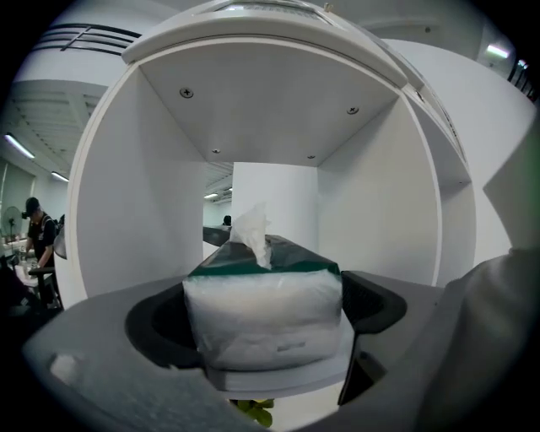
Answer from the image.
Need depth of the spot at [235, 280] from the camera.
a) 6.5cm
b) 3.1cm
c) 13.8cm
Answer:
a
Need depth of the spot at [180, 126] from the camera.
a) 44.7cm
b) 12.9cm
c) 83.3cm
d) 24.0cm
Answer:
b
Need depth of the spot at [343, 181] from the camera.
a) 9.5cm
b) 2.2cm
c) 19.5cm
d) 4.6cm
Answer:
c
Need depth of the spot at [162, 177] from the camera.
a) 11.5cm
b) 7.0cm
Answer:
a
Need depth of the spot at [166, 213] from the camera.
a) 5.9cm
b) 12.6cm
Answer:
b
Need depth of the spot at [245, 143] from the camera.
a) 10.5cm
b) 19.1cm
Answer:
b
